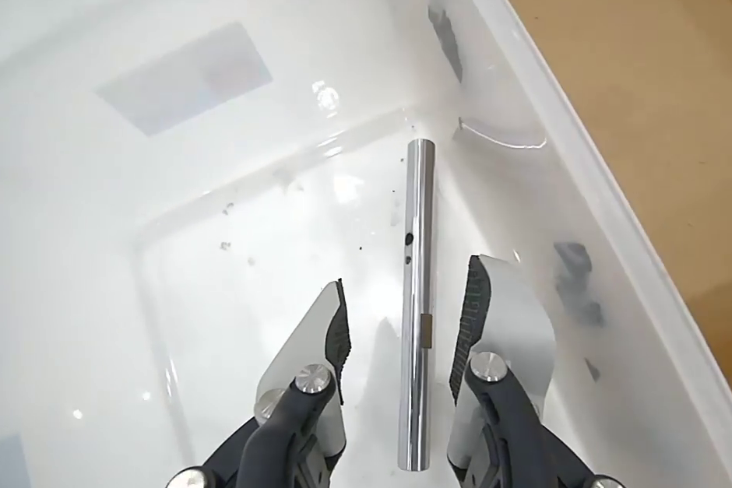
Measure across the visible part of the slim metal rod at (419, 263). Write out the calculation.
Real size ≈ 15.2 cm
Edges: (413, 470), (423, 139)
Size in the image = sqrt((423 - 413)^2 + (470 - 139)^2) = 331 px
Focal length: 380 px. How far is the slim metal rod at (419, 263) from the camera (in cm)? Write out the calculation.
Distance = focal length * real size / size in the image = 380 * 15.2 / 331 = 17.5 cm
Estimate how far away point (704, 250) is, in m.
0.17
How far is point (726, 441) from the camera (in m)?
0.08
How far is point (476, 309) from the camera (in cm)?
9.9
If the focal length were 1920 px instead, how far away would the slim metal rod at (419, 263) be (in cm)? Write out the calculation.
Distance = focal length * real size / size in the image = 1920 * 15.2 / 331 = 88.2 cm
